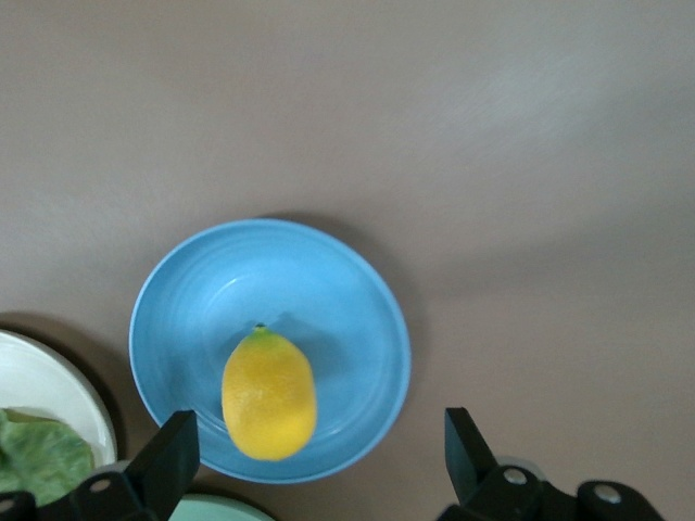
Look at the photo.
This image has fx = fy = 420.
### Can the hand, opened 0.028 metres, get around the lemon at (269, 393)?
No.

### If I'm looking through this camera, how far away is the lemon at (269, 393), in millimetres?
Approx. 257 millimetres.

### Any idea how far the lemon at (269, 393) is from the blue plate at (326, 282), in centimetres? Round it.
Approx. 8 centimetres.

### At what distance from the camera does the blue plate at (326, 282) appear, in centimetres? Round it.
Approx. 29 centimetres.

